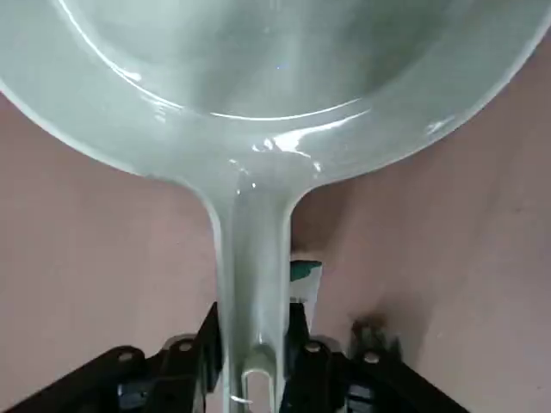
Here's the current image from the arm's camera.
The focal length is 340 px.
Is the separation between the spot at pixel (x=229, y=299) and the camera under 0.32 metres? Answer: yes
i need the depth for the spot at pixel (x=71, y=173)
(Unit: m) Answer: 0.193
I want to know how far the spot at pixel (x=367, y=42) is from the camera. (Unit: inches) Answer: 6.1
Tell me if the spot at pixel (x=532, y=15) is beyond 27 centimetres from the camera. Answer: no
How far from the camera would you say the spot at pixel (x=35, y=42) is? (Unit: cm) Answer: 13.6
